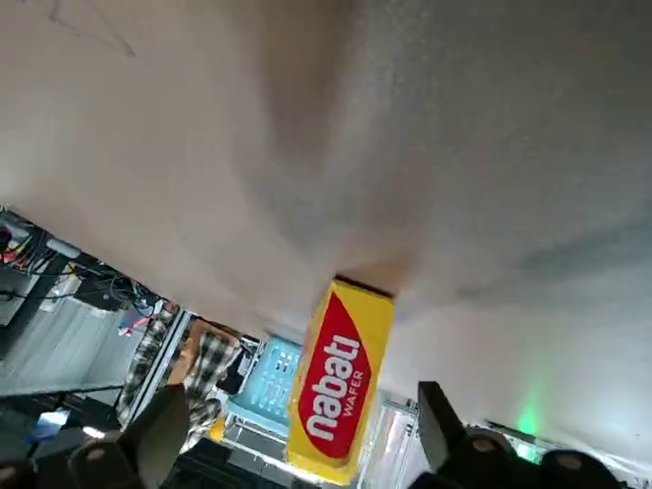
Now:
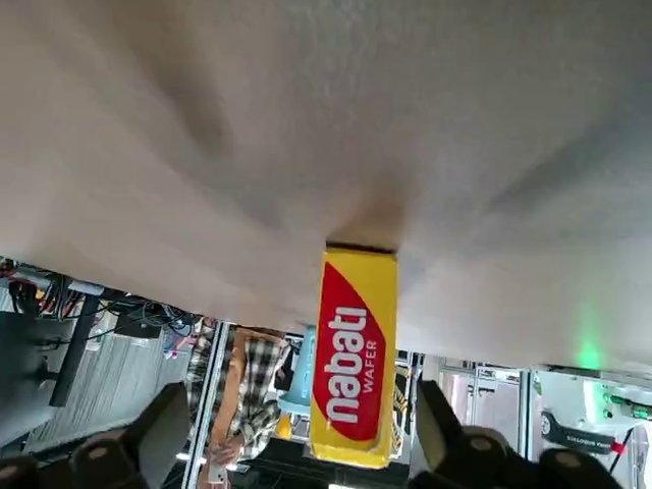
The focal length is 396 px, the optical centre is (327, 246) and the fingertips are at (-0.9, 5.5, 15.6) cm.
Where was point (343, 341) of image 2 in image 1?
[334, 366]
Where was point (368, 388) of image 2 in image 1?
[347, 412]
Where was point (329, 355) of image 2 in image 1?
[319, 376]
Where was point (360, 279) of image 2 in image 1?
[360, 315]
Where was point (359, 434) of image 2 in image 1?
[332, 451]
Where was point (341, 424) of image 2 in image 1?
[318, 439]
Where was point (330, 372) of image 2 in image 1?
[317, 391]
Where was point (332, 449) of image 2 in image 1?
[304, 460]
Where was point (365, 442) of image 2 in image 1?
[336, 459]
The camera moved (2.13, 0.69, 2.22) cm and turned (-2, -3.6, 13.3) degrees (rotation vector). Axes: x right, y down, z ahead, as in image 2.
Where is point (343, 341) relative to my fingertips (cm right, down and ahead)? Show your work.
Same point in image 1: (334, 366)
Lens distortion: small
Without the rotation = (334, 366) rotated by (2, 3.6, -13.3) degrees = (384, 344)
Disparity in x = 384 − 343 = 41 px
Pixels from centre = 384 − 327 = 57 px
Depth = (focal length × move right − pixels from centre × move ahead) ÷ disparity = (396 × 2.13 − 57 × 2.22) ÷ 41 = (843.48 − 126.54) ÷ 41 = 716.94 ÷ 41 = 17.5 cm
Right of the camera = (x − centre x) × depth ÷ focal length = (343 − 327) × 17.5 ÷ 396 = 0.7 cm
Down from the camera = (y − centre y) × depth ÷ focal length = (341 − 246) × 17.5 ÷ 396 = 4.2 cm
Offset = (right, down, depth) − fingertips = (0.7, 4.2, 17.5) − (-0.9, 5.5, 15.6) = (1.6, -1.3, 1.9) cm
If I closed now, would that point be between the fingertips? no
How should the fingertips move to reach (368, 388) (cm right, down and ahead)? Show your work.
Same point in image 1: (347, 412)
Lens distortion: small
Without the rotation = (347, 412) rotated by (2, 3.6, -13.3) degrees = (407, 386)
Disparity in x = 407 − 368 = 39 px
Pixels from centre = 407 − 327 = 80 px
Depth = (focal length × move right − pixels from centre × move ahead) ÷ disparity = (396 × 2.13 − 80 × 2.22) ÷ 39 = (843.48 − 177.6) ÷ 39 = 665.88 ÷ 39 = 17.1 cm
Right of the camera = (x − centre x) × depth ÷ focal length = (368 − 327) × 17.1 ÷ 396 = 1.8 cm
Down from the camera = (y − centre y) × depth ÷ focal length = (388 − 246) × 17.1 ÷ 396 = 6.1 cm
Offset = (right, down, depth) − fingertips = (1.8, 6.1, 17.1) − (-0.9, 5.5, 15.6) = (2.7, 0.6, 1.5) cm
If I closed now, would that point be between the fingertips? maybe
